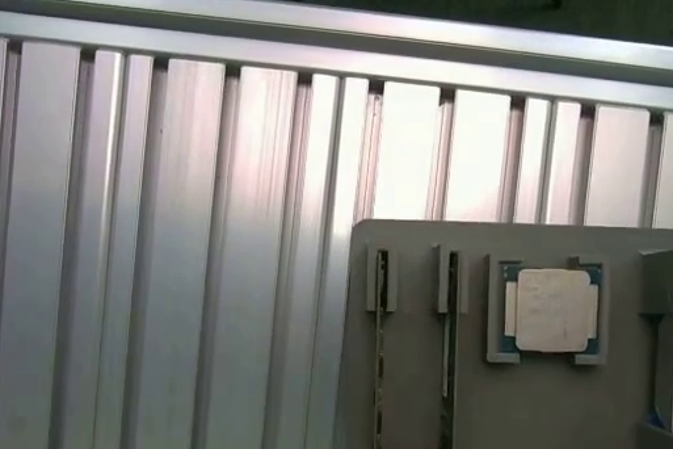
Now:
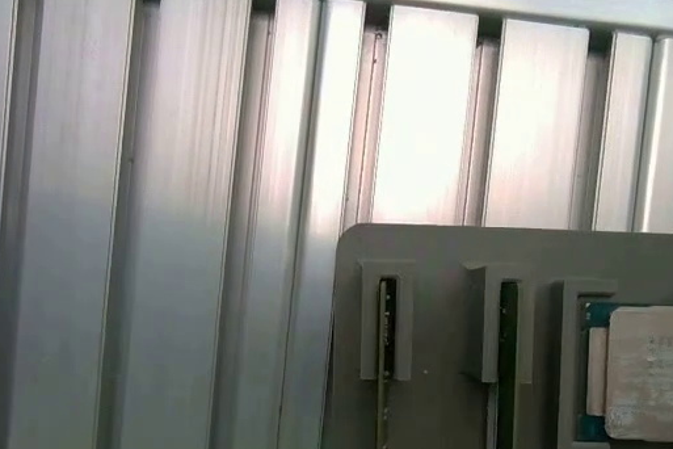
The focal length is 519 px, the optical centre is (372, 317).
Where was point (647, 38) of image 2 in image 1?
[547, 101]
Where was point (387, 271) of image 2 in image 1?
[382, 246]
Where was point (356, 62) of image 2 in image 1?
[362, 117]
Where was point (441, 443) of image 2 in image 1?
[416, 355]
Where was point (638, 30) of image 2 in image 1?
[541, 97]
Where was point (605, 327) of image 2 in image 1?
[515, 281]
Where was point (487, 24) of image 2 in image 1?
[446, 91]
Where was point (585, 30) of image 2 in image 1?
[508, 97]
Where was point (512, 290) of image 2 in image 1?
[456, 257]
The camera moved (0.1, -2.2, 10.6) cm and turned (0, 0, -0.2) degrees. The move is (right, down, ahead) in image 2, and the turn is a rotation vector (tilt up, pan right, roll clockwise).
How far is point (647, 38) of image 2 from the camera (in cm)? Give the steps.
In image 1: (547, 101)
Lens distortion: small
Corrected for the turn = (547, 101) rotated by (0, 0, 0.2) degrees = (548, 102)
Disparity in x = 548 - 647 = -99 px
Pixels from centre = 548 - 372 = 176 px
Depth = (focal length × move right - pixels from centre × move ahead) / disparity = (519 × 0.1 - 176 × 10.6) / (-99) = (51.9 - 1865.6) / (-99) = -1813.7 / (-99) = 18.3 cm
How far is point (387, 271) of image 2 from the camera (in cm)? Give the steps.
In image 1: (382, 246)
Lens distortion: small
Corrected for the turn = (382, 246) rotated by (0, 0, 0.2) degrees = (382, 246)
Disparity in y = 246 - 271 = -25 px
Pixels from centre = 246 - 317 = -71 px
Depth = (focal length × move down - pixels from centre × move ahead) / disparity = (519 × (-2.2) - (-71) × 10.6) / (-25) = (-1141.8 - (-752.6)) / (-25) = -389.2 / (-25) = 15.6 cm
